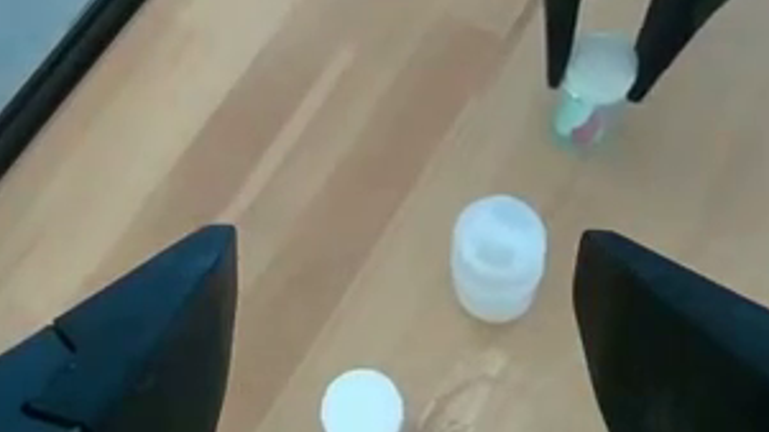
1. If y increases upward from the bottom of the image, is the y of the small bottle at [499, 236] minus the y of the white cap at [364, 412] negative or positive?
Positive
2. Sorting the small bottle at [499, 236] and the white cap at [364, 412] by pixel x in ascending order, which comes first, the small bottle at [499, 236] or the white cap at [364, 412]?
The white cap
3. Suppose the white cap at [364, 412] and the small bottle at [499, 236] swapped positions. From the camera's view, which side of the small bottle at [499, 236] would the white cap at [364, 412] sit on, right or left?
Right
